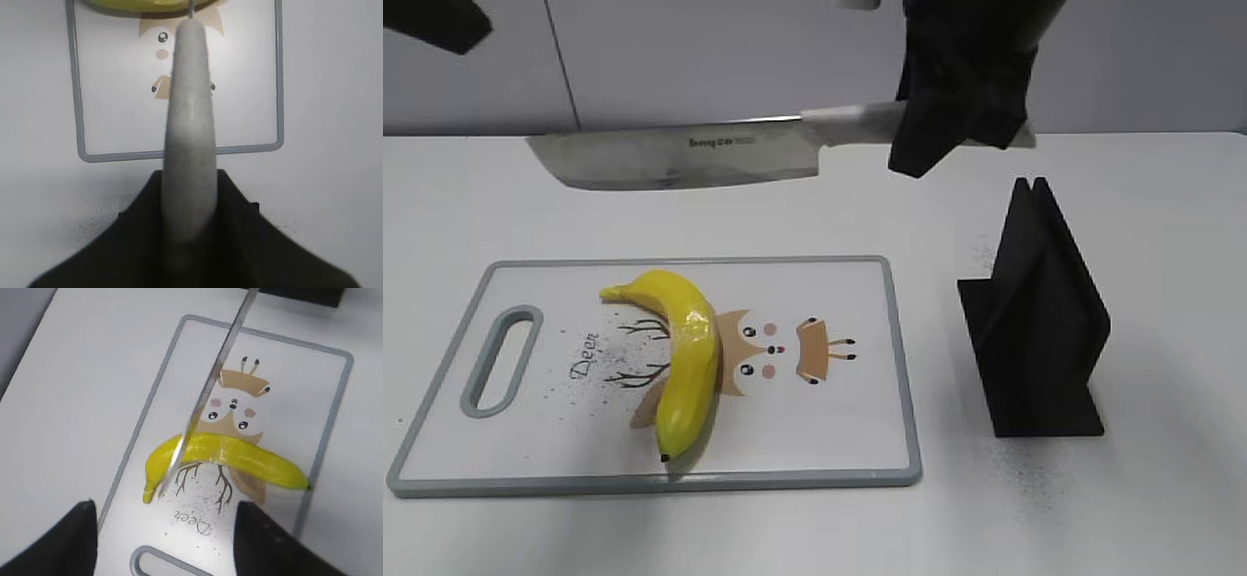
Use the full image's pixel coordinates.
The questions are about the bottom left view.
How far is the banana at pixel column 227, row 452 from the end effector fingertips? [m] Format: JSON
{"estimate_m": 0.274}

